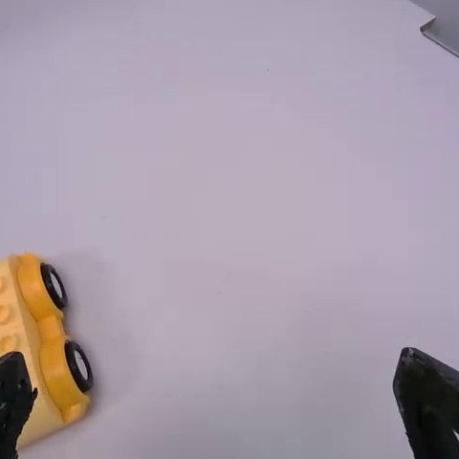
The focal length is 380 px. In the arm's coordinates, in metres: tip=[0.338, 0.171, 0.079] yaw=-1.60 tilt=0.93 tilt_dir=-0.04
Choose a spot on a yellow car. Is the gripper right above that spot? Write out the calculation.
Yellow car: pixel (0, 308)
Going straight down, the gripper lands at: (211, 401)
Gap right in the image ≈ -0.102 m
Gap up in the image ≈ 0.040 m
Image right, in the arm's axes = (cos(yaw), sin(yaw)) = (cos(-1.60), sin(-1.60)) = (-0.029, -1.000)
Image up, in the arm's axes = (-sin(yaw), cos(yaw)) = (1.000, -0.029)
Move = gap right × image right + gap up × image up = -0.102 × (-0.029, -1.000) + 0.040 × (1.000, -0.029) = (0.043, 0.101) m
Target = tip + move = (0.338, 0.171) + (0.043, 0.101) = (0.381, 0.272) m
Length of the move = √(0.043² + 0.101²) = 0.110 m
Lined up (within 0.02 m)? 0.110 ≥ 0.02, so no
